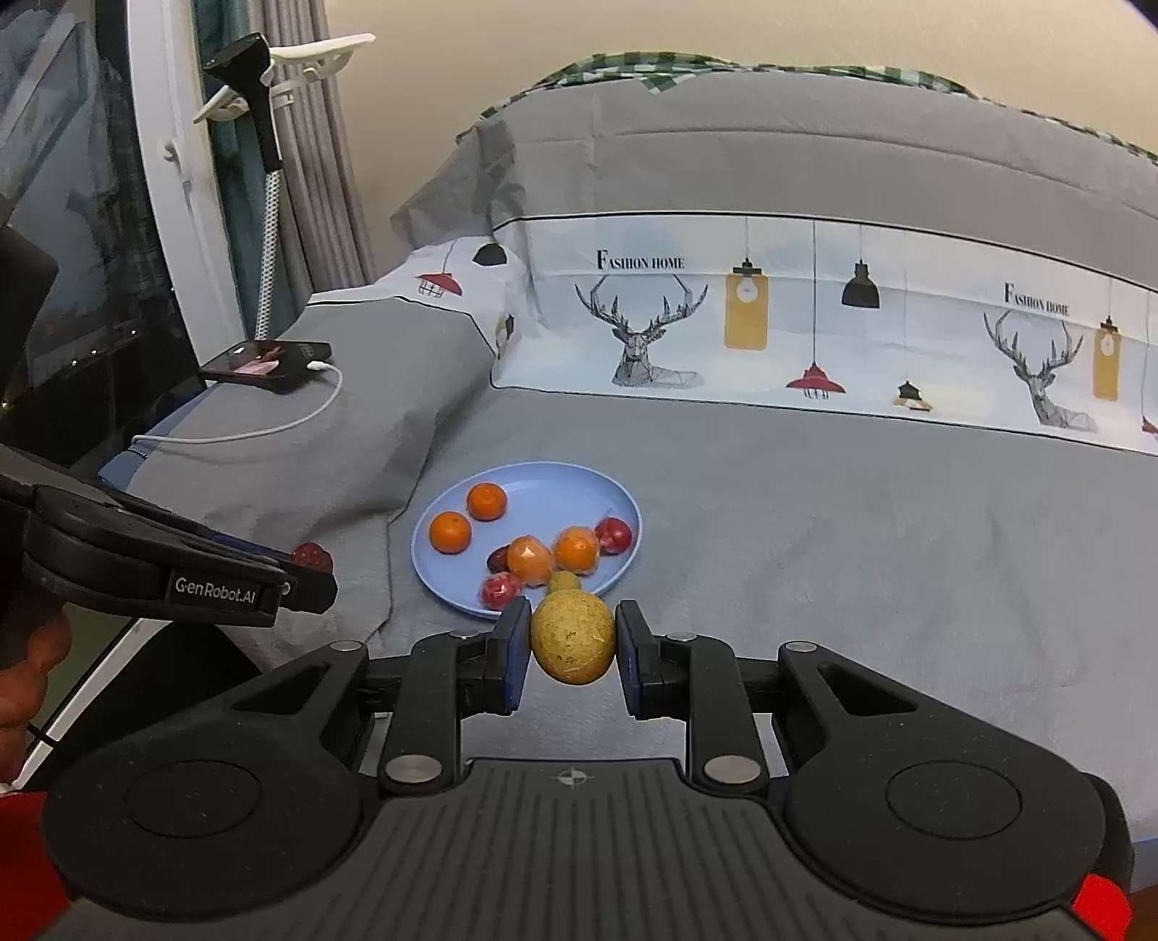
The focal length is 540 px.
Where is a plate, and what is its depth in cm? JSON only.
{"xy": [548, 498], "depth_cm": 51.2}
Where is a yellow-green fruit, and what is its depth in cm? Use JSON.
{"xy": [572, 625], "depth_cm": 12.4}
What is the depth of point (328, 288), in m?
0.971
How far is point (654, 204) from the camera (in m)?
0.687
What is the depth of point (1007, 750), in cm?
4.8
